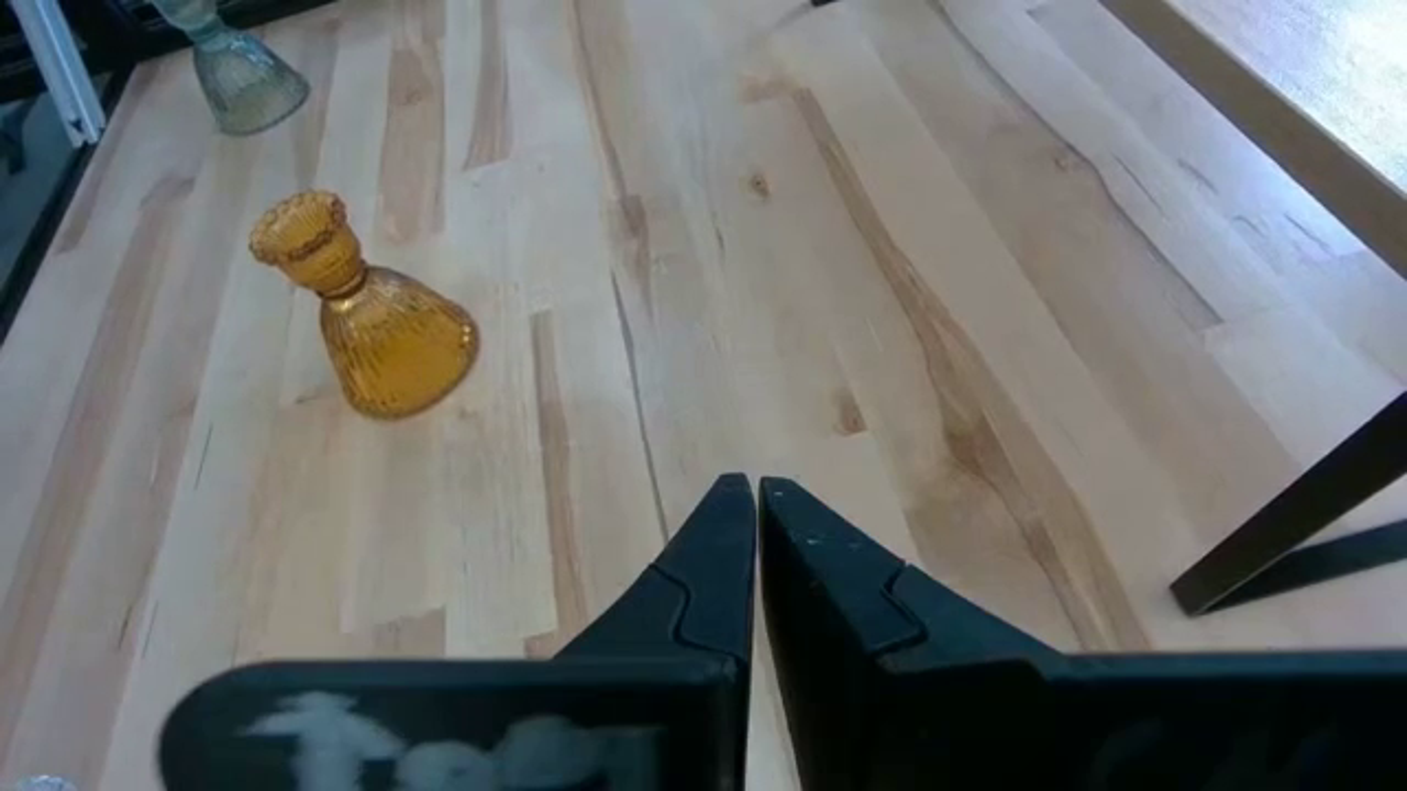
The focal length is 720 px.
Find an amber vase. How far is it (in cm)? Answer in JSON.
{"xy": [399, 332], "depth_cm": 31.3}
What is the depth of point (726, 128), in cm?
39.9
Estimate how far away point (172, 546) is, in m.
0.31
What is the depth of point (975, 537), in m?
0.25
